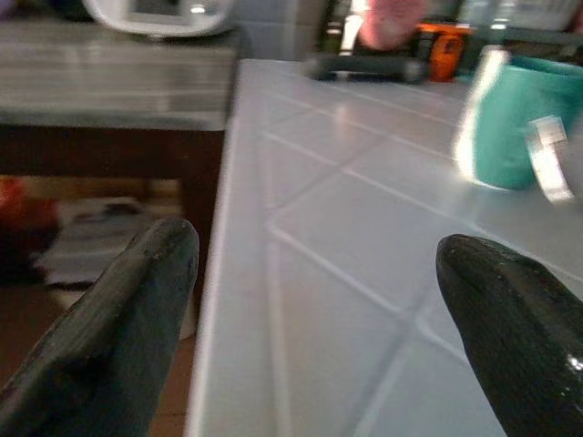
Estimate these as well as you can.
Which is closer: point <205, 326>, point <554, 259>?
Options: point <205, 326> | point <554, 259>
point <205, 326>

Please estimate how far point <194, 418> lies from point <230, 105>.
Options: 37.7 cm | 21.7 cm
37.7 cm

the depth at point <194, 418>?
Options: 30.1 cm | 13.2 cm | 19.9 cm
13.2 cm

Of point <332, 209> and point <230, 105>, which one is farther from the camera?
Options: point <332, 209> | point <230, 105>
point <230, 105>

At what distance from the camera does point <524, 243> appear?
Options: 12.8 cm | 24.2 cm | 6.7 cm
24.2 cm

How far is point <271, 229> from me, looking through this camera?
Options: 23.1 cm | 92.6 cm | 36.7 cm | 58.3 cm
23.1 cm

